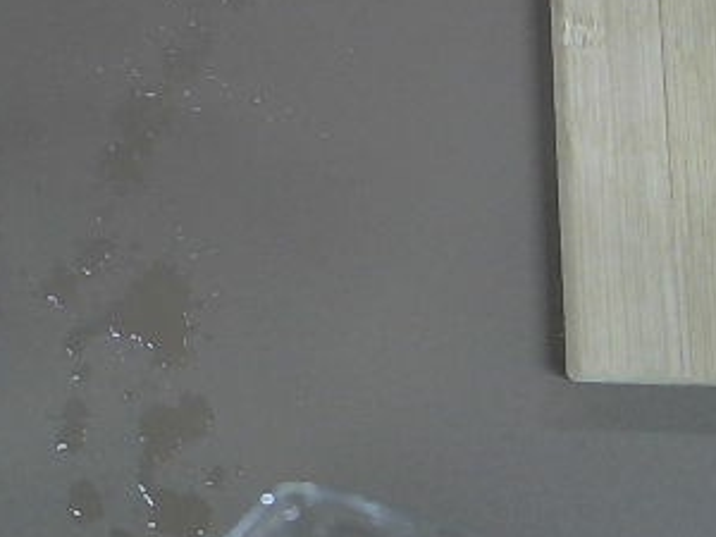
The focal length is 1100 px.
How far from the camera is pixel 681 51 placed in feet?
1.540

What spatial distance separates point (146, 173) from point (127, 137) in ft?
0.061

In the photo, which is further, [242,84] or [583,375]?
[242,84]

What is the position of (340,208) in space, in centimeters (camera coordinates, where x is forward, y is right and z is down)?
(47.1, -0.8, -2.5)

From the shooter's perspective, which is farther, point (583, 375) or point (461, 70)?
point (461, 70)

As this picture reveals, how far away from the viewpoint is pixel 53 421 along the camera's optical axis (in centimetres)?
45.2

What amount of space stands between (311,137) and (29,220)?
0.127m

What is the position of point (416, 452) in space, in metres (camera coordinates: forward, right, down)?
(0.455, 0.023, 0.073)

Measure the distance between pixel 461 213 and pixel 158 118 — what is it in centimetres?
13.7

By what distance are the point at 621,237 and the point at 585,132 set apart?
0.149ft

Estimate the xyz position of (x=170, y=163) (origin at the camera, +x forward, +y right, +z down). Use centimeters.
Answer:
(47.2, -8.1, -4.5)

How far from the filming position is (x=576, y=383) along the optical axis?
0.462 metres

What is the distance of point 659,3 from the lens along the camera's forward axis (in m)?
0.473

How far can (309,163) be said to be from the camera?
0.474 m

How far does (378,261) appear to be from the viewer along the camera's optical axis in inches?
18.41

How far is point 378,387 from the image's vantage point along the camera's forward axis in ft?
1.506

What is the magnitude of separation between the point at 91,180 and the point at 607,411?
0.233 metres

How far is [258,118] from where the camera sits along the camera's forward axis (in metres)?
0.477

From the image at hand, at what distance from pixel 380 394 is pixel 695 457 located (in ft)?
0.408

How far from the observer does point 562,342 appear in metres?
0.464
